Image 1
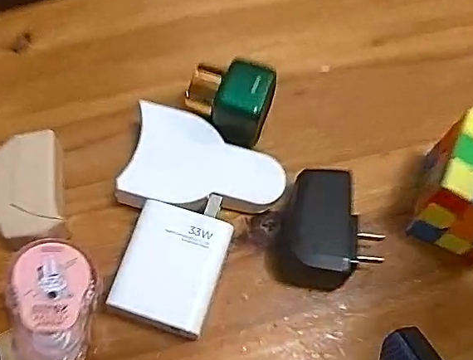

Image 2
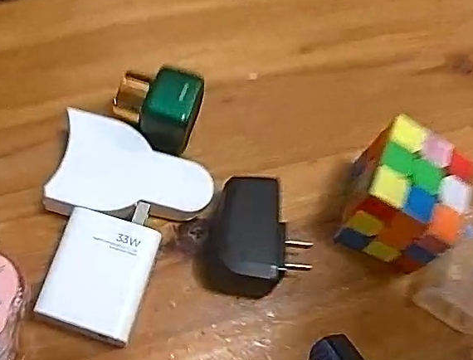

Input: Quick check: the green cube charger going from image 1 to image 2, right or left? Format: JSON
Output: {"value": "left"}
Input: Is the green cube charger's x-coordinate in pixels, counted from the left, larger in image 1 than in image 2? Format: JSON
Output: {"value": "yes"}
